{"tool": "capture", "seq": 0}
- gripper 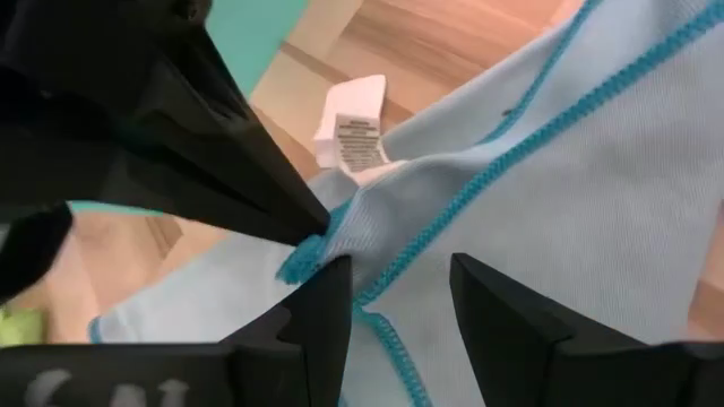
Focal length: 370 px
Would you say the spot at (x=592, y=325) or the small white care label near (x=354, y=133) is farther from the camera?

small white care label near (x=354, y=133)

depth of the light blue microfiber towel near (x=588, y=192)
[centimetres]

12.2

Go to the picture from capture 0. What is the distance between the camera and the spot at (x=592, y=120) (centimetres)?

12.5

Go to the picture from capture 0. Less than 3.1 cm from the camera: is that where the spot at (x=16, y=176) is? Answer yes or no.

No.

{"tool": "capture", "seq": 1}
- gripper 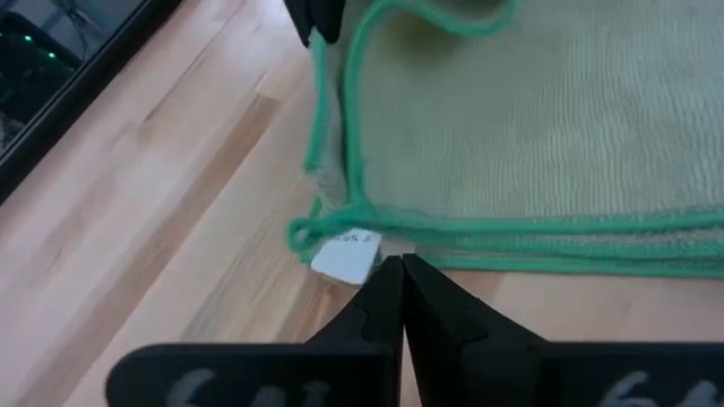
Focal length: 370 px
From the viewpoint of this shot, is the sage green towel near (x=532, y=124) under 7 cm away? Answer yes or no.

No.

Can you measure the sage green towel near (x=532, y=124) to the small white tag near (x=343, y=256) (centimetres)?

11.1

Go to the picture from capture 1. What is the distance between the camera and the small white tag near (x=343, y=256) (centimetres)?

16.6

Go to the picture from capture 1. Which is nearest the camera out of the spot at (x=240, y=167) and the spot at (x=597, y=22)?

spot at (x=597, y=22)

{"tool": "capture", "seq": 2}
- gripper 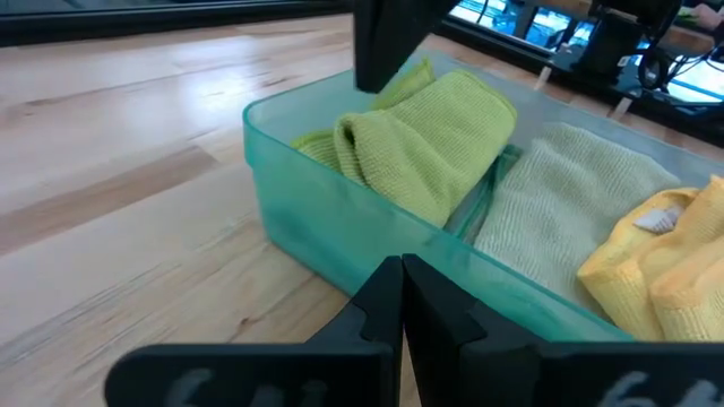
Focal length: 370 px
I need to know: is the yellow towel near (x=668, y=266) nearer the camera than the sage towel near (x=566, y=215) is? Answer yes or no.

Yes.

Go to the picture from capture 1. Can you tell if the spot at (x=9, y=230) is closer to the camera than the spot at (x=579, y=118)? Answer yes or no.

No.

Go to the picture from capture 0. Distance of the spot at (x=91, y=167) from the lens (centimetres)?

8.4

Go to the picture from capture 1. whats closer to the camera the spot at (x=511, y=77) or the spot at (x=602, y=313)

spot at (x=602, y=313)

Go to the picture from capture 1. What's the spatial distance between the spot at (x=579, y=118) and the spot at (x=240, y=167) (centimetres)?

19.4

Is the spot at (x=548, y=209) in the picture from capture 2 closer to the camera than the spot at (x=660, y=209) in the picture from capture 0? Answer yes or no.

No.

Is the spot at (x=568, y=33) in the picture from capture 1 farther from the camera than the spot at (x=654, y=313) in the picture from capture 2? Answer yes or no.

Yes.

